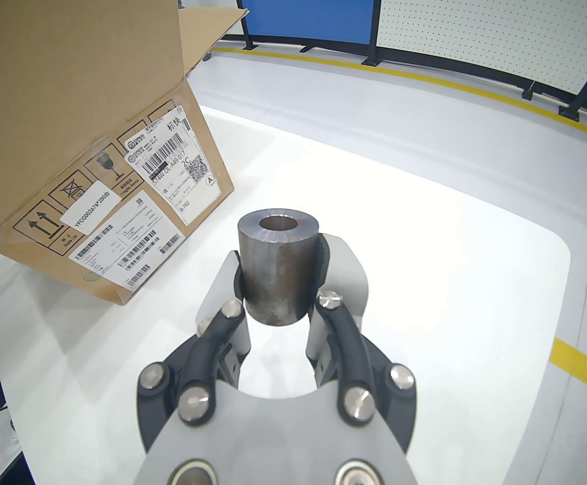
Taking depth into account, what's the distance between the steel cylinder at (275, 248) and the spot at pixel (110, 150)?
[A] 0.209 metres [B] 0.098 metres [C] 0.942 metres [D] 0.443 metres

A

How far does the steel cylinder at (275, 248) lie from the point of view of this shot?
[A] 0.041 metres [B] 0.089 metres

B

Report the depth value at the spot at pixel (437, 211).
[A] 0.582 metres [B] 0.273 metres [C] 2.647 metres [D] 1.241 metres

B

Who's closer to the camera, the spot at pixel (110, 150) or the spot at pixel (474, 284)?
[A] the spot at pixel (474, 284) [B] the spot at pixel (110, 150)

B

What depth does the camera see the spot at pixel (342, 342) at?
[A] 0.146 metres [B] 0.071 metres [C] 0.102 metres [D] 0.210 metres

B

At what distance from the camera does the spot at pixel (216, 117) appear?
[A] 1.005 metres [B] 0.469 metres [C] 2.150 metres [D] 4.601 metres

B

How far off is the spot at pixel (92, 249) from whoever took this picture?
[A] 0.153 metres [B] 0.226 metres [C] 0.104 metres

B

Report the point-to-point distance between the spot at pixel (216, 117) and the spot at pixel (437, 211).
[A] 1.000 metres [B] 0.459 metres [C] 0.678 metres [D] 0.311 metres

B

